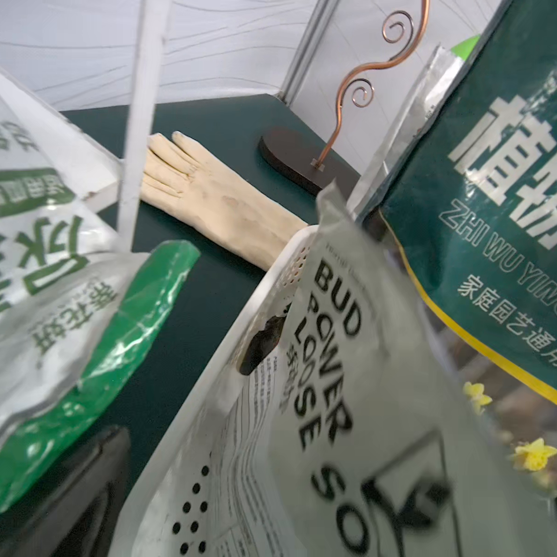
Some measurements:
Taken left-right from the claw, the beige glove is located 100mm left.
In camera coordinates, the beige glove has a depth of 375mm.
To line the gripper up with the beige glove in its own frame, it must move 3mm up.
